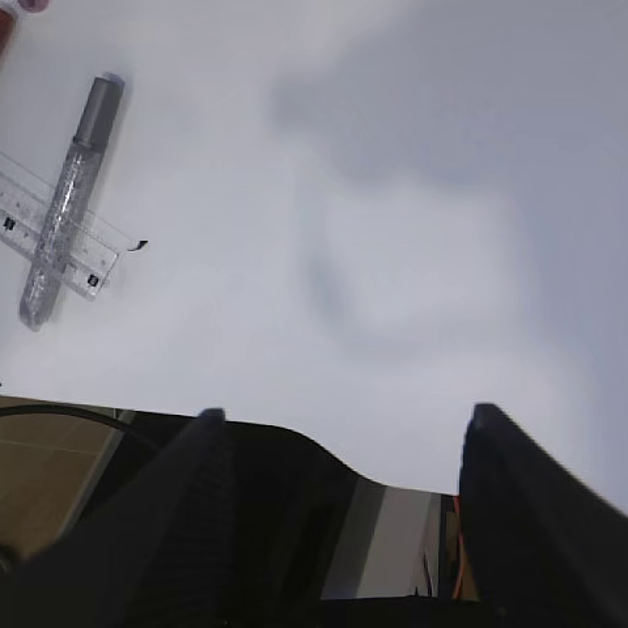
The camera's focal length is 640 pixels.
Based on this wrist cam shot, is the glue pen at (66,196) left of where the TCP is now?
yep
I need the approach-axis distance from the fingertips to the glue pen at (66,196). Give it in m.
0.205
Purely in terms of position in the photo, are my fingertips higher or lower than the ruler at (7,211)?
lower
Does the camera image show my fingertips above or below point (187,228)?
below
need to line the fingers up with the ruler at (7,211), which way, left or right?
left
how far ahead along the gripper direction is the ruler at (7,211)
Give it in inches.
8.3
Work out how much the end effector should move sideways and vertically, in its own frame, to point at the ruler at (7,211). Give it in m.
0.162 left / 0.024 down
